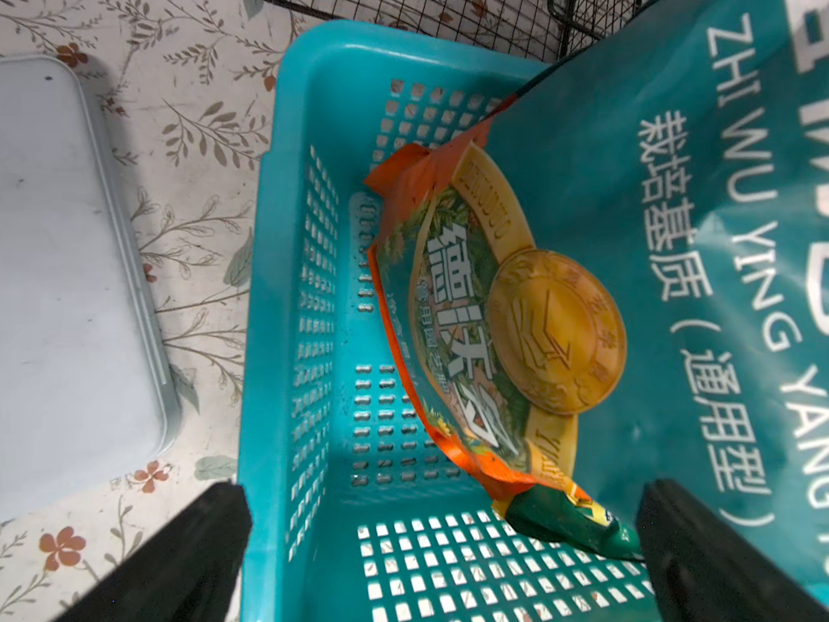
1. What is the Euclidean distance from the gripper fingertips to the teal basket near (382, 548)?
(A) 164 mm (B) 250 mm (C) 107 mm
(A)
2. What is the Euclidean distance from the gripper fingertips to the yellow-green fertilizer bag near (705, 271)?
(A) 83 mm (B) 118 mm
(A)
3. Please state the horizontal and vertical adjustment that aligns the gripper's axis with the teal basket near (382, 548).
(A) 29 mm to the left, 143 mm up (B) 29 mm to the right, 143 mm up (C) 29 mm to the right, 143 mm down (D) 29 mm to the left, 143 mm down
(D)
